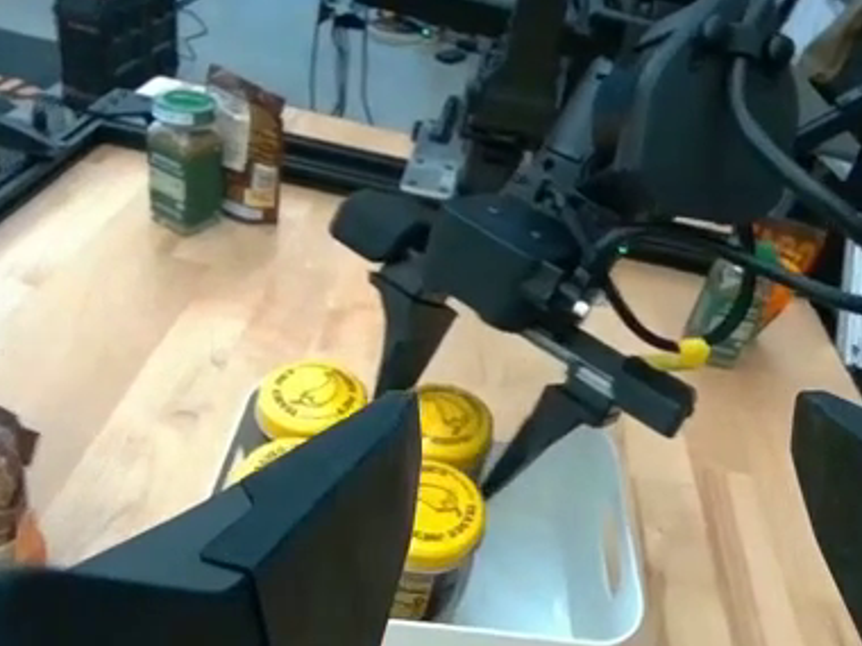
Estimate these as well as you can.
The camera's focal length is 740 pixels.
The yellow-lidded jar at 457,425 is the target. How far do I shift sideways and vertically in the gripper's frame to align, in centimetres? 4.8 left; 11.2 down
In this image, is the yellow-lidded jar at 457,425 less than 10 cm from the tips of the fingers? no
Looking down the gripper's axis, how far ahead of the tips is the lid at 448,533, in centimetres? 14.6
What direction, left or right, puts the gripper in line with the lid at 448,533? left
